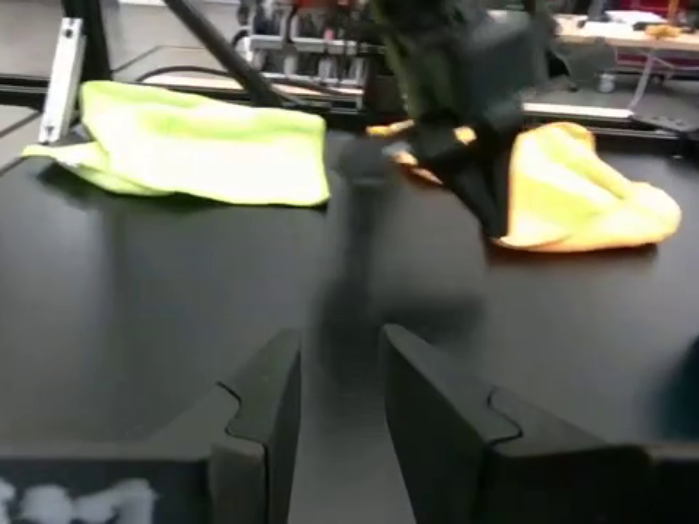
The lime green towel located at (198,146) lies to the gripper's left.
In the left-right direction, the yellow towel located at (584,210) is displaced from the claw by 23 cm right.
The approach-axis offset between the TCP and the yellow towel located at (584,210) is 27 cm.
